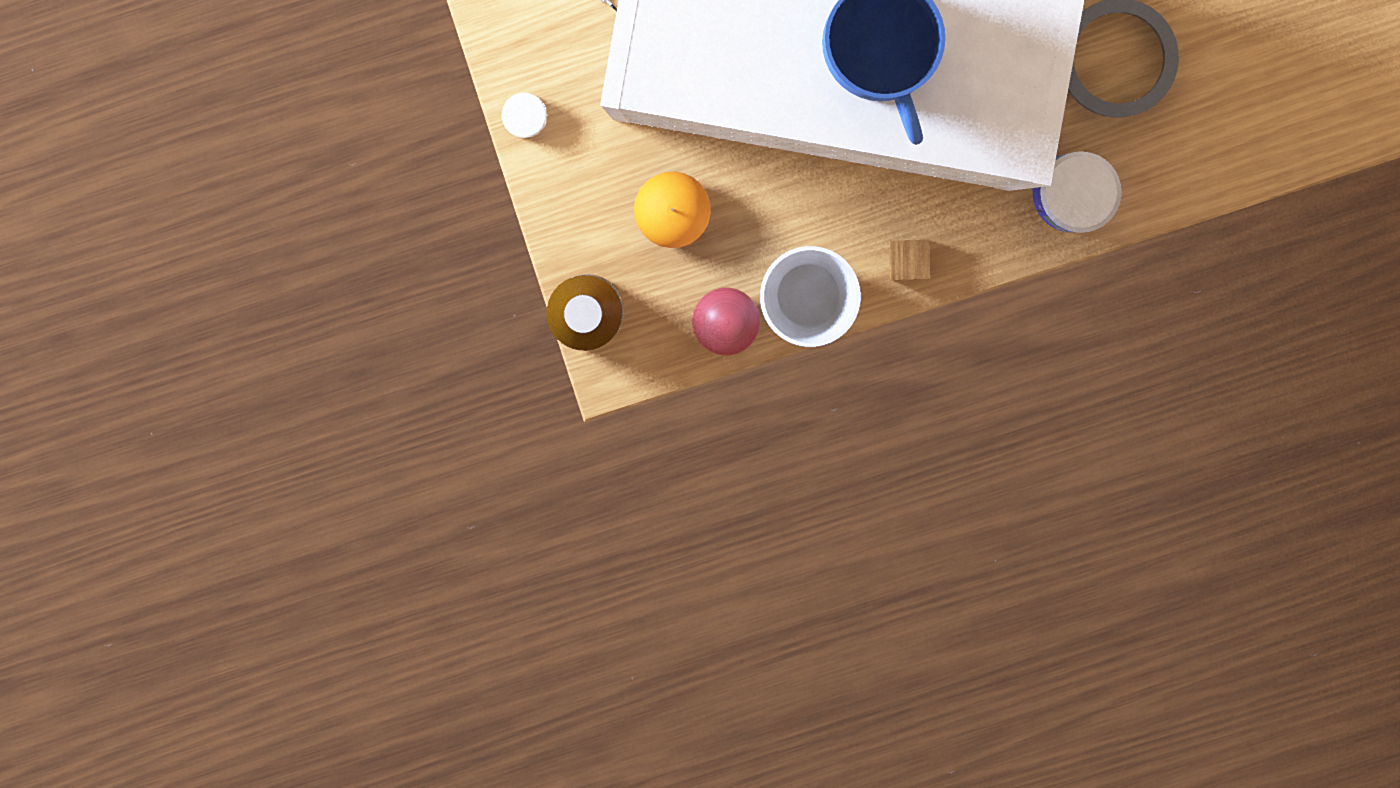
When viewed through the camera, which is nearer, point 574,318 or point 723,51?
point 723,51

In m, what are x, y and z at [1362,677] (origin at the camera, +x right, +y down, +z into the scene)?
(0.648, 0.277, 5.615)

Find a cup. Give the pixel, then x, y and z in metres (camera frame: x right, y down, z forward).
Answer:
[810, 296], at (0.092, -0.081, 4.789)

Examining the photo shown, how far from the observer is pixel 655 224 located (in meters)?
4.737

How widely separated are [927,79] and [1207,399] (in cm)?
155.1

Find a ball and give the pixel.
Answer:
[726,321]

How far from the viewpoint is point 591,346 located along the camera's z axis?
15.326 ft

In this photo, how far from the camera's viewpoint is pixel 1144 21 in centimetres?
478.2

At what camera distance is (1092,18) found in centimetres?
476.2

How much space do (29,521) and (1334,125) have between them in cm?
148.4

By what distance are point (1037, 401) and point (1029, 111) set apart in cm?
141.4

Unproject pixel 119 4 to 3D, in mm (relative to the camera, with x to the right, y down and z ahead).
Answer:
(-566, -380, 5597)

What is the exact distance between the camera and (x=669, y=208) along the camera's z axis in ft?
15.524

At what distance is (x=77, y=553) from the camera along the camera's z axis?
561.3 cm

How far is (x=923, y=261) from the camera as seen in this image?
15.614 ft

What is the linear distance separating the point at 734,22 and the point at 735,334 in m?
0.574

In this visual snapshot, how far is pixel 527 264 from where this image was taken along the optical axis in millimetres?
5604

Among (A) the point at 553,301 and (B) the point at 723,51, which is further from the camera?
(A) the point at 553,301

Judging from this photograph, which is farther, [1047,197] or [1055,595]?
[1055,595]
